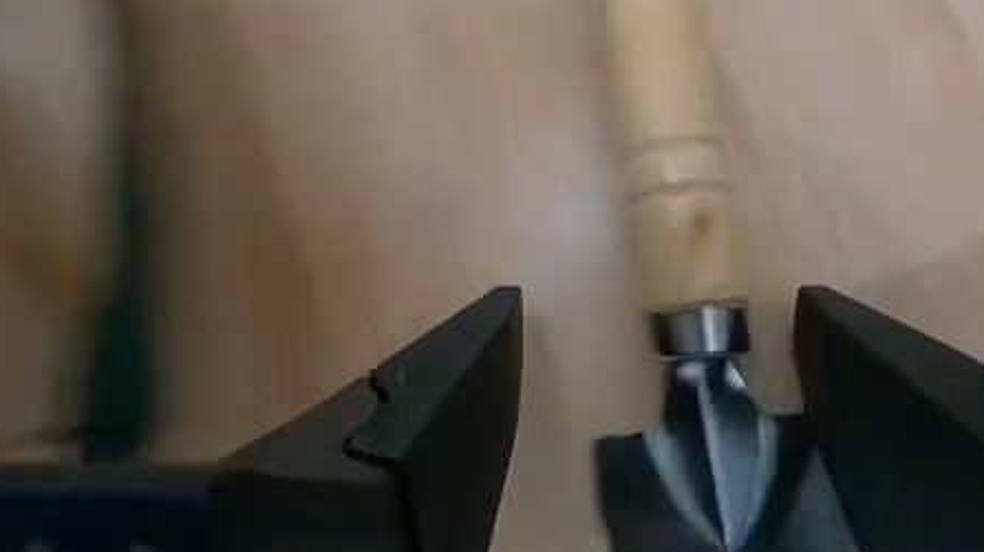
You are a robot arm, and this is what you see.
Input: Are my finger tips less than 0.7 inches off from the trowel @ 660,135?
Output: no
